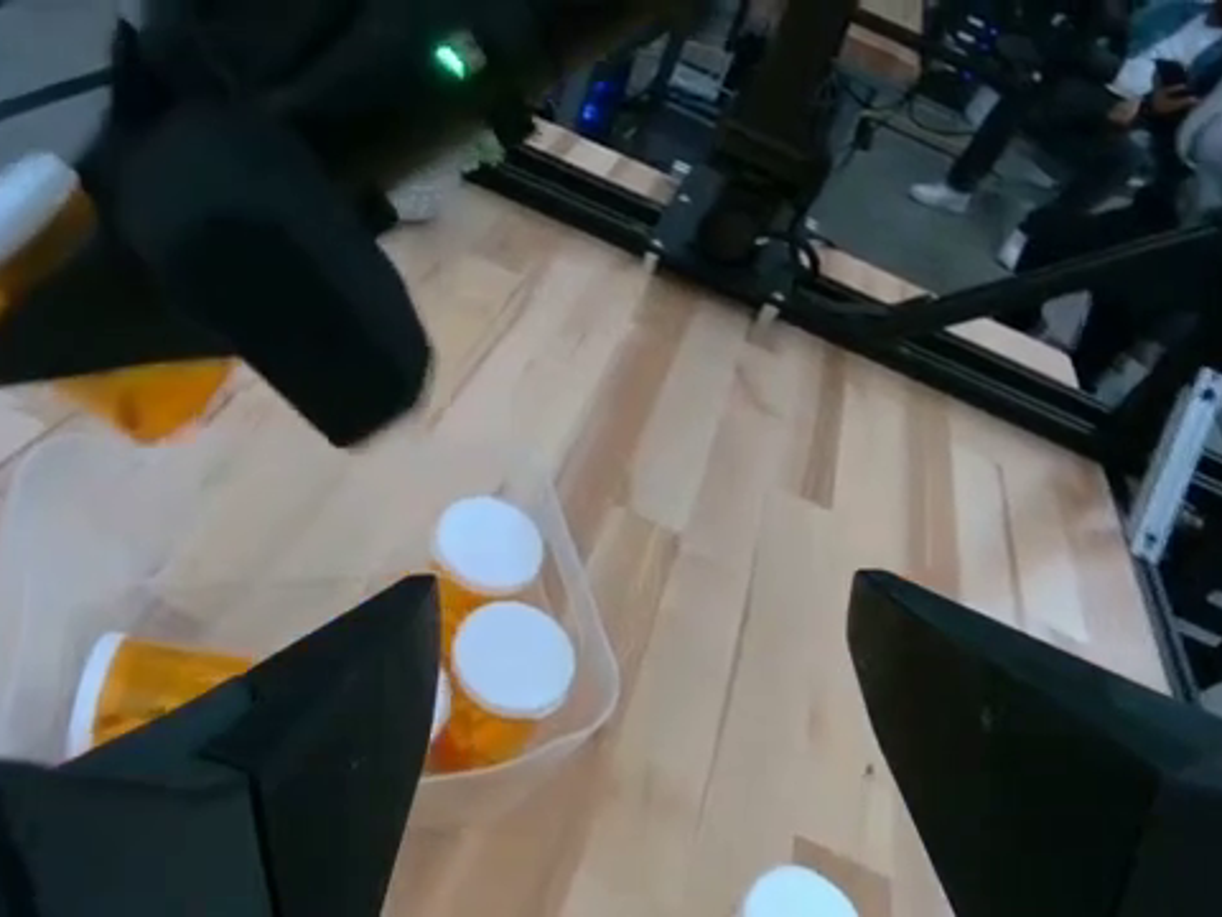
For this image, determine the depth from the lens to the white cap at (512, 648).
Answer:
11.9 inches or so.
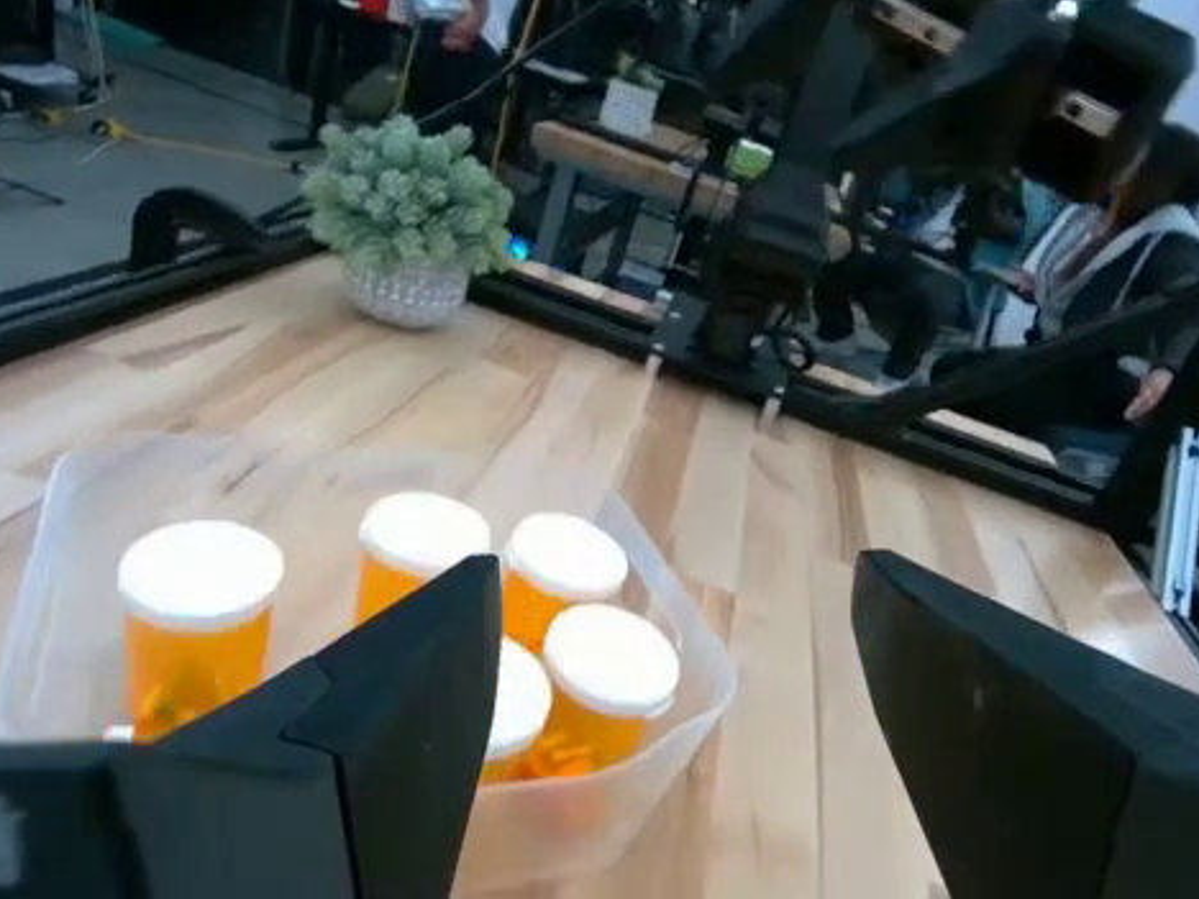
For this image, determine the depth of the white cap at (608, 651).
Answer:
10.6 inches or so.
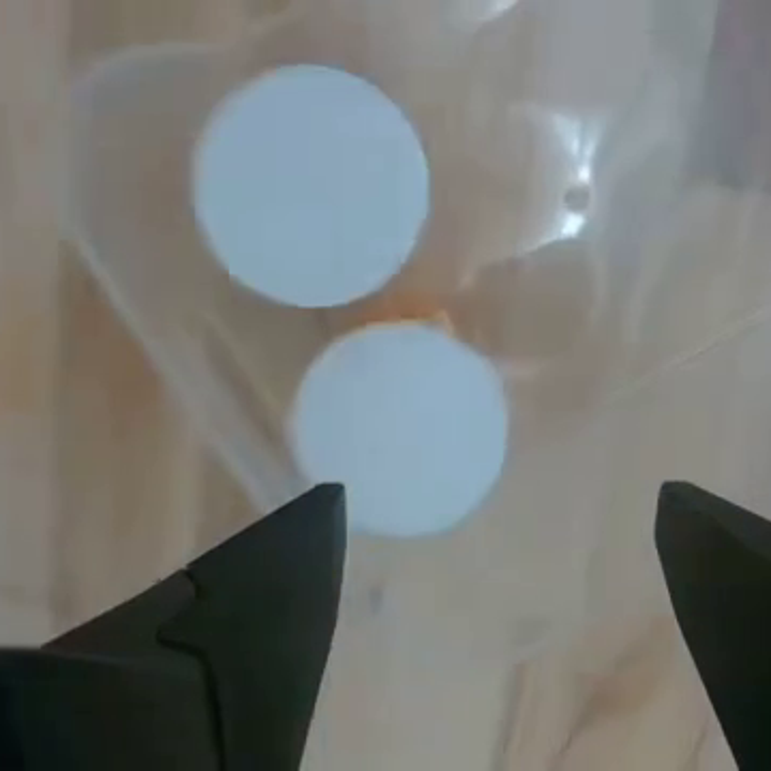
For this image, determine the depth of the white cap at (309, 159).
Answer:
5.2 inches or so.
